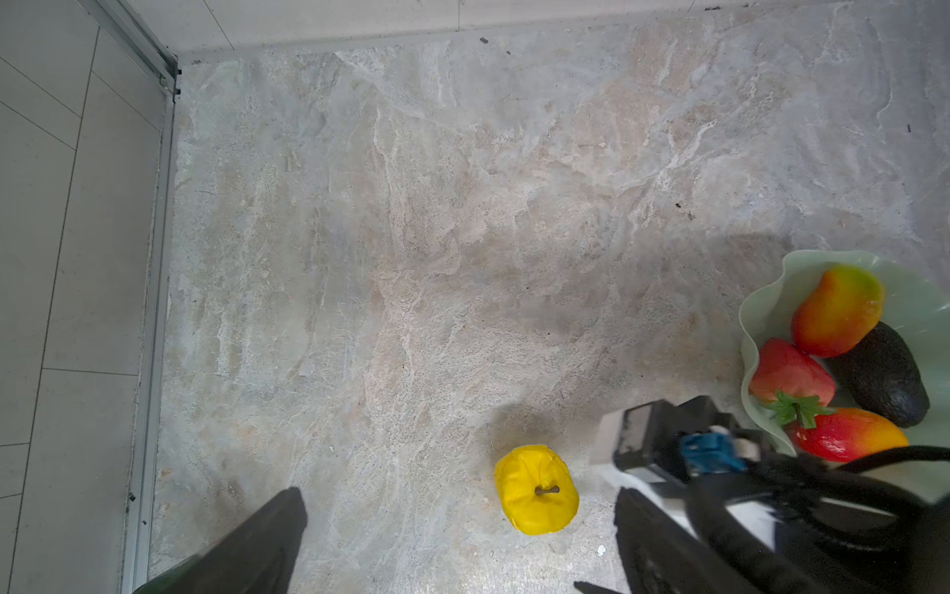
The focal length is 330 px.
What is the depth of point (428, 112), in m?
0.40
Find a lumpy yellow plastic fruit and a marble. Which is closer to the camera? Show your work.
Lumpy yellow plastic fruit: pixel (539, 496), depth ≈ 26.6 cm
Marble: pixel (480, 233), depth ≈ 36.8 cm
Compare the depths: 26.6 < 36.8
Answer: lumpy yellow plastic fruit
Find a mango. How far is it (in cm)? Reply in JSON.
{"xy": [839, 312], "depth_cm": 32.5}
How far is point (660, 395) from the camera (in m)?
0.34
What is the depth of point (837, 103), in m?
0.42
